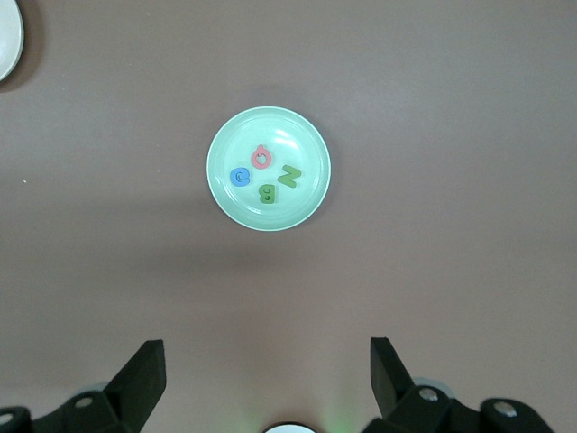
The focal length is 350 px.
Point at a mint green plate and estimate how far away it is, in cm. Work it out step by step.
Position in the image: (269, 161)
Endpoints: (206, 168), (330, 168)
Size in the image = 330 − 206 = 124 px
Physical size ≈ 19.9 cm
Depth = focal length × physical size ÷ size in the image = 350 × 19.9 ÷ 124 = 56.2 cm
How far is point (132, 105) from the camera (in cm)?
56.7
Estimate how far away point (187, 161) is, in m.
0.583
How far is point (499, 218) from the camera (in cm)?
58.4
